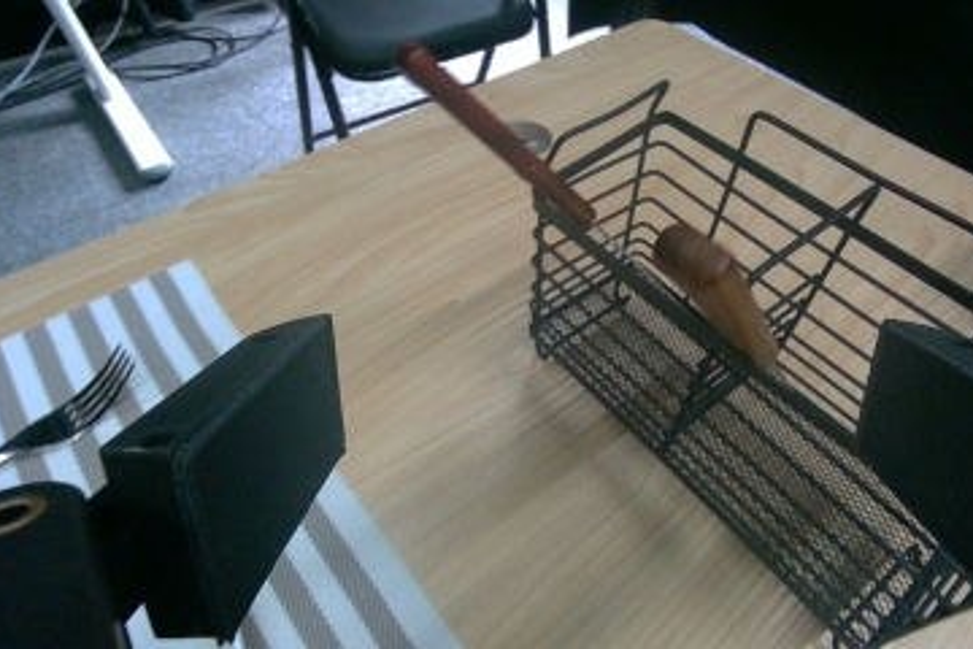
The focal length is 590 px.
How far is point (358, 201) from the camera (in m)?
0.410
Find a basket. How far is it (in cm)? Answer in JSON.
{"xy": [841, 520], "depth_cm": 27.7}
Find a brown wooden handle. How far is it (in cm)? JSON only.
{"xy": [417, 60], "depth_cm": 17.8}
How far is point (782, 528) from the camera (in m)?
0.275
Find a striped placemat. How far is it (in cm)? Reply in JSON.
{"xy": [341, 598], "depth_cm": 25.0}
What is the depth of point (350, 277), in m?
0.365
